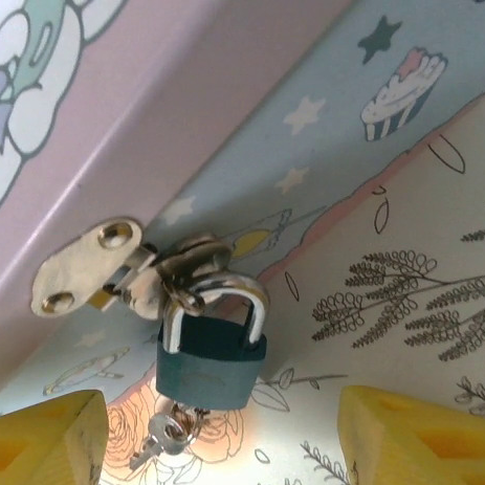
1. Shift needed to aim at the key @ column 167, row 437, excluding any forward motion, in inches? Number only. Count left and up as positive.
+1, -1
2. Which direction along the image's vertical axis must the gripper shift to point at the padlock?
up
